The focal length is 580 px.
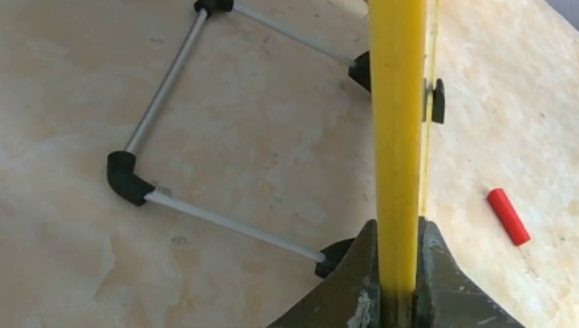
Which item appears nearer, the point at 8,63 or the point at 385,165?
the point at 385,165

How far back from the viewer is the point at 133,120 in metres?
0.28

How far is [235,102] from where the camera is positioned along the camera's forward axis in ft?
1.05

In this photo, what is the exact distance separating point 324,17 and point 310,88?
0.266 feet

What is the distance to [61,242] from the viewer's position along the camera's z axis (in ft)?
0.77

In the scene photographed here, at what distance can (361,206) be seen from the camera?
32.2 cm

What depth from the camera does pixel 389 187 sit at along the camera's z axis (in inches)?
3.42

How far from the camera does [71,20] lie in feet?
0.97

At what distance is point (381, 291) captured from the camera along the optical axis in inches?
4.23

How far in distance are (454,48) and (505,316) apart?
0.45m

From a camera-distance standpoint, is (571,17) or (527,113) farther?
(571,17)

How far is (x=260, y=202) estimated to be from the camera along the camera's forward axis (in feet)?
0.95

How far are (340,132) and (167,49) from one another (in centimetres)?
10.7

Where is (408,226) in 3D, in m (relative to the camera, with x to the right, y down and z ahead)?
(0.020, 0.010, 0.093)

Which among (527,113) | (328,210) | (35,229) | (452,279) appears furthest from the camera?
(527,113)

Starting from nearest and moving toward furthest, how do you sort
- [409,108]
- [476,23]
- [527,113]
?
[409,108], [527,113], [476,23]

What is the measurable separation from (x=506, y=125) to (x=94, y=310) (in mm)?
364

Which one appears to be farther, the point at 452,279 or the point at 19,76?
the point at 19,76

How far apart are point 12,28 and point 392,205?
0.794 ft

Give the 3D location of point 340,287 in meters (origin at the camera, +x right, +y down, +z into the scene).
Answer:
(0.010, 0.022, 0.104)

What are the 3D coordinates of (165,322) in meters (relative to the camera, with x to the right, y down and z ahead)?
(-0.046, 0.061, 0.234)

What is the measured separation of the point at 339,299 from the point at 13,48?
0.746 ft

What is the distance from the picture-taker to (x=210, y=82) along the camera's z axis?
0.32 m
